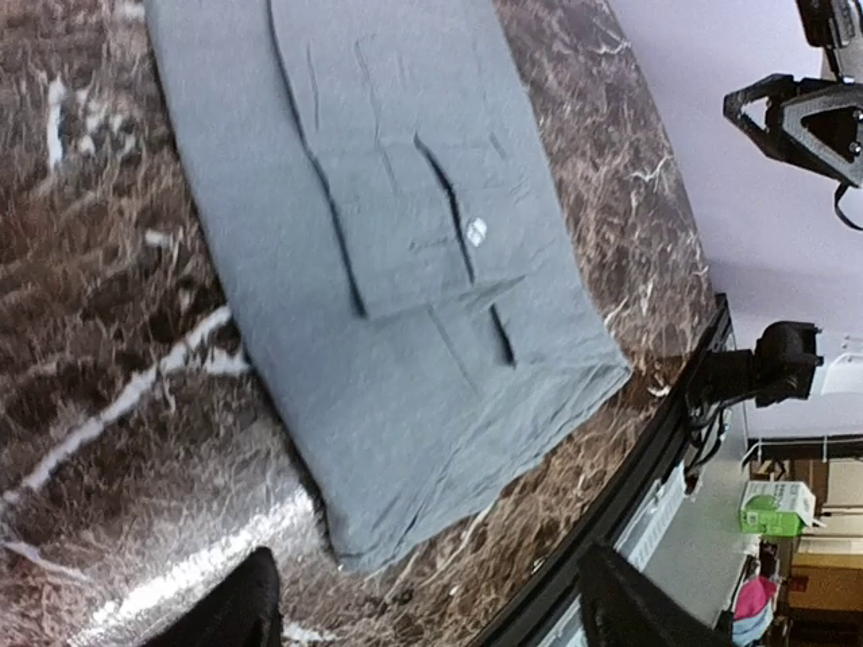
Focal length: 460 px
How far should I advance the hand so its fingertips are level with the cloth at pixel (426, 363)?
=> Approx. 132 millimeters.
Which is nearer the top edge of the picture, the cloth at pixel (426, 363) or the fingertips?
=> The cloth at pixel (426, 363).
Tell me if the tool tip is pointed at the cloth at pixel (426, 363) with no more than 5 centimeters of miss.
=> Yep.
